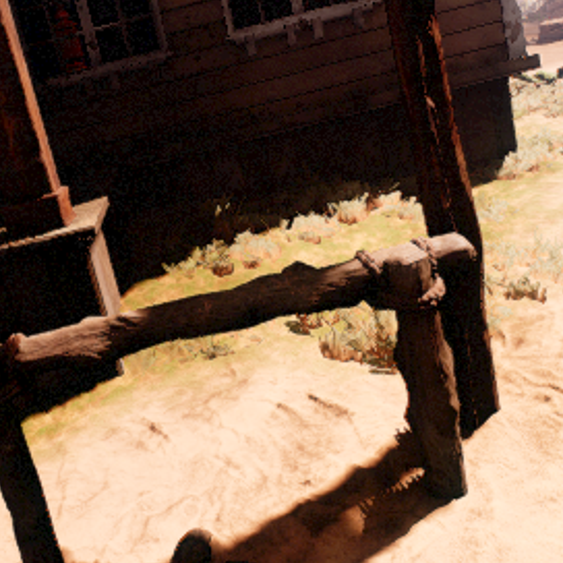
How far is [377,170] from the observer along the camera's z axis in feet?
22.9

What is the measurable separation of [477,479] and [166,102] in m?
4.72

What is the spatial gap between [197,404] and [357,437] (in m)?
0.93

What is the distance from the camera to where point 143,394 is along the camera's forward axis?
3754mm

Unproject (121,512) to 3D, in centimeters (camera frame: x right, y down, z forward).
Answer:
(-68, 95, 277)

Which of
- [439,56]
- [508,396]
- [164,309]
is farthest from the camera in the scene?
[508,396]

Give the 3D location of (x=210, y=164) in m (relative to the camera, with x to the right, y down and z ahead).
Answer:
(-0.75, -1.21, 6.63)

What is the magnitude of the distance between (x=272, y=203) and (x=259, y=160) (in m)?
0.75

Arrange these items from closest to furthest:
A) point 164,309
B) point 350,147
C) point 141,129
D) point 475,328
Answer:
point 164,309
point 475,328
point 141,129
point 350,147

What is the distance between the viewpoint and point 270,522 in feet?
8.42

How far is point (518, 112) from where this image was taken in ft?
30.9

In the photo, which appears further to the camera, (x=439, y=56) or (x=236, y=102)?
(x=236, y=102)

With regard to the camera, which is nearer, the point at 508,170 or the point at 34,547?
the point at 34,547

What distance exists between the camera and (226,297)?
7.70ft

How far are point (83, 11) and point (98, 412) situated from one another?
409 cm

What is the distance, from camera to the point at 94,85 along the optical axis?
6.06 m

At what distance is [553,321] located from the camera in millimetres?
3710

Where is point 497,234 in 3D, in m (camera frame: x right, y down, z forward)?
(1.52, -0.37, 5.18)

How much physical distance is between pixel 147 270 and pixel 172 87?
2.20m

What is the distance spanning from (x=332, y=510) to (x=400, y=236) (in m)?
3.11

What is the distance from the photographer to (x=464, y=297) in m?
2.78

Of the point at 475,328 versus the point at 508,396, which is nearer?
the point at 475,328

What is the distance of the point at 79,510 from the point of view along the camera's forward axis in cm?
285
